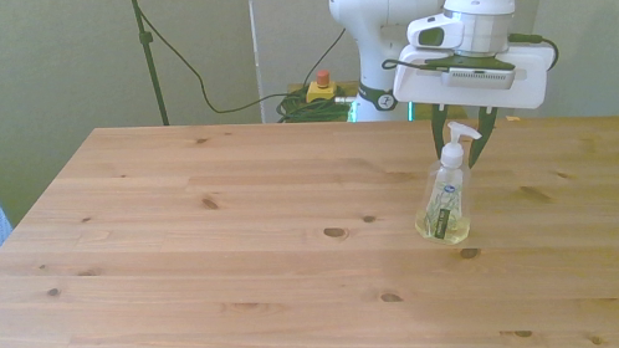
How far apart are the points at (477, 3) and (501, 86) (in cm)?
12.0
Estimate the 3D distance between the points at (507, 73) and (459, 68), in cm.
6.2
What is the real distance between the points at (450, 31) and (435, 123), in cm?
13.5
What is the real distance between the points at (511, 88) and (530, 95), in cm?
2.6
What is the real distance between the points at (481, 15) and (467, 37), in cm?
3.0
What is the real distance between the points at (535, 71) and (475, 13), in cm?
11.8
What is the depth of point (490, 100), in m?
0.654
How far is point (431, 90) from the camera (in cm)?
66.0
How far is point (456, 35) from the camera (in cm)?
60.5
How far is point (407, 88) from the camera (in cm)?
66.4
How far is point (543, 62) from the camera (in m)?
0.624
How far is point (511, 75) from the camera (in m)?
0.639
